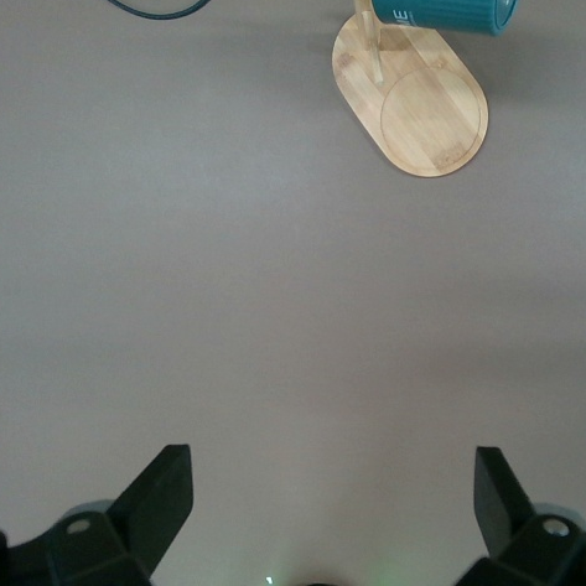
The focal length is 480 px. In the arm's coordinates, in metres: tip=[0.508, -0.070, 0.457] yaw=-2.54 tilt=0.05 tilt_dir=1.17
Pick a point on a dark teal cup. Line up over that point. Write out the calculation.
Dark teal cup: at (454, 10)
Going straight down, the gripper lands at: (370, 301)
Offset right in the picture ≈ 0.073 m
Offset up in the picture ≈ 0.249 m
Picture right, in the arm's axes = (cos(yaw), sin(yaw)) = (cos(-2.54), sin(-2.54)) = (-0.824, -0.566)
Picture up, in the arm's axes = (-sin(yaw), cos(yaw)) = (0.566, -0.824)
Move = offset right * picture right + offset up * picture up = 0.073 * (-0.824, -0.566) + 0.249 * (0.566, -0.824) = (0.081, -0.246) m
New position = tip + move = (0.508, -0.070) + (0.081, -0.246) = (0.589, -0.316) m
Distance to move = sqrt(0.081^2 + (-0.246)^2) = 0.259 m
Already lined up (within 0.02 m)? 0.259 >= 0.02, so no
